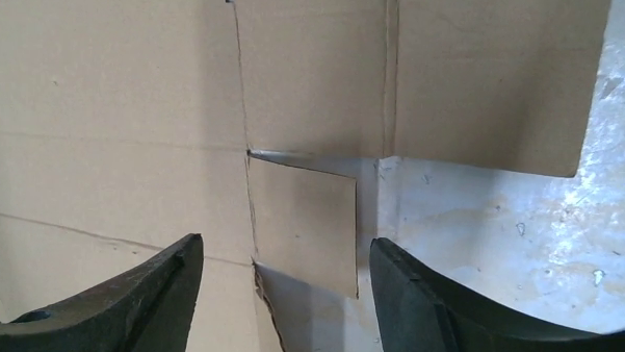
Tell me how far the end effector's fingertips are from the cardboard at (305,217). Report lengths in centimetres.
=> around 4 centimetres
